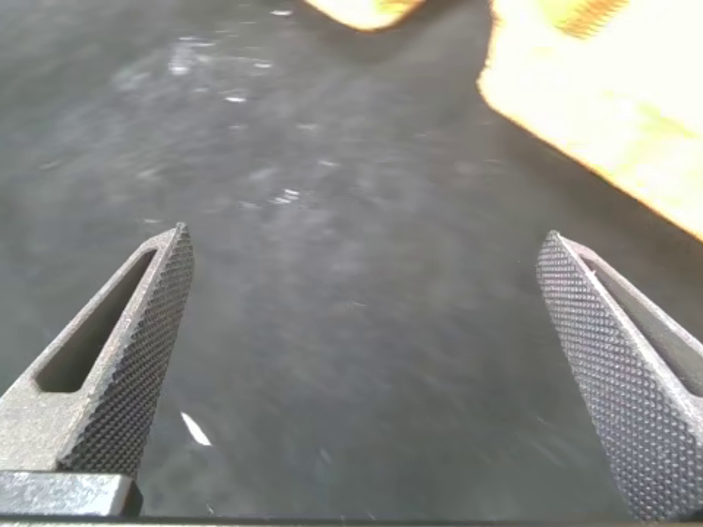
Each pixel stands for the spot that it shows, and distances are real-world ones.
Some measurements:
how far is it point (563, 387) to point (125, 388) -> ~8.6 in
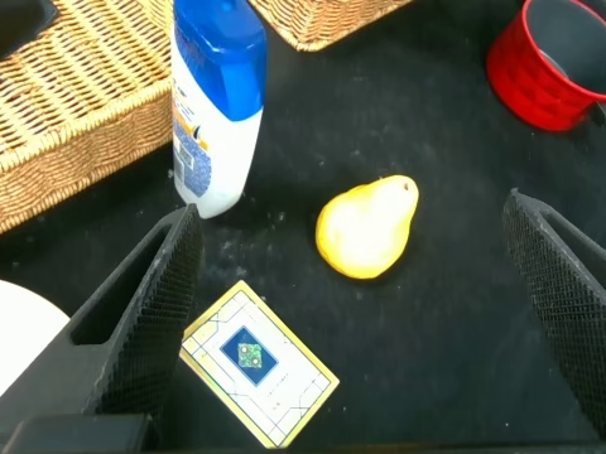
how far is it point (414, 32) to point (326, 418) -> ~16.2 in
